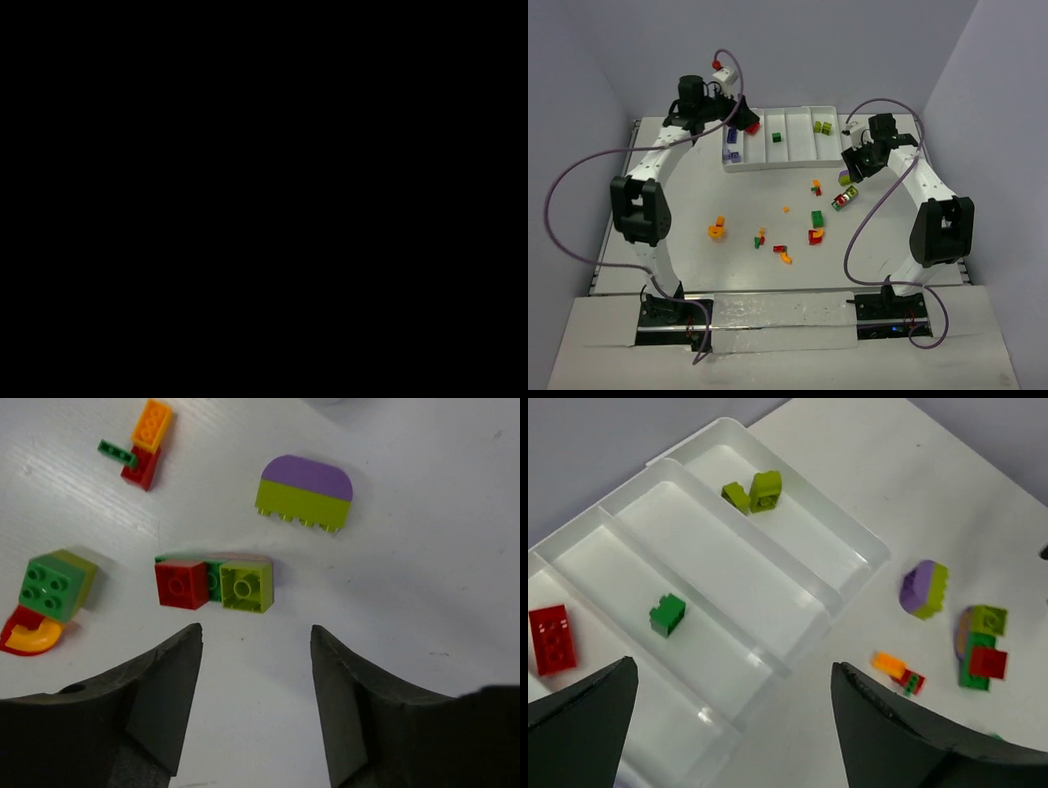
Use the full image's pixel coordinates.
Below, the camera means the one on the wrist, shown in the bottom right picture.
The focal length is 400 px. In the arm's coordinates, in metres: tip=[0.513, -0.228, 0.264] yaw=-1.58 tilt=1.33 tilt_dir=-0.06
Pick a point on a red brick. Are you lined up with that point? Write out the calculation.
Red brick: pixel (552, 639)
Going straight down, the gripper lands at: (693, 749)
Gap right in the image ≈ -0.136 m
Gap up in the image ≈ 0.089 m
Image right, in the arm's axes = (cos(yaw), sin(yaw)) = (cos(-1.58), sin(-1.58)) = (-0.009, -1.000)
Image up, in the arm's axes = (-sin(yaw), cos(yaw)) = (1.000, -0.009)
Move = gap right × image right + gap up × image up = -0.136 × (-0.009, -1.000) + 0.089 × (1.000, -0.009) = (0.090, 0.135) m
Target = tip + move = (0.513, -0.228) + (0.090, 0.135) = (0.603, -0.093) m
Length of the move = √(0.090² + 0.135²) = 0.162 m
Lined up (within 0.02 m)? 0.162 ≥ 0.02, so no
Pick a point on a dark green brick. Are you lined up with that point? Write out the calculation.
Dark green brick: pixel (667, 615)
Going straight down, the gripper lands at: (693, 749)
Gap right in the image ≈ -0.035 m
Gap up in the image ≈ 0.118 m
Image right, in the arm's axes = (cos(yaw), sin(yaw)) = (cos(-1.58), sin(-1.58)) = (-0.009, -1.000)
Image up, in the arm's axes = (-sin(yaw), cos(yaw)) = (1.000, -0.009)
Move = gap right × image right + gap up × image up = -0.035 × (-0.009, -1.000) + 0.118 × (1.000, -0.009) = (0.118, 0.034) m
Target = tip + move = (0.513, -0.228) + (0.118, 0.034) = (0.631, -0.194) m
Length of the move = √(0.118² + 0.034²) = 0.123 m
Lined up (within 0.02 m)? 0.123 ≥ 0.02, so no
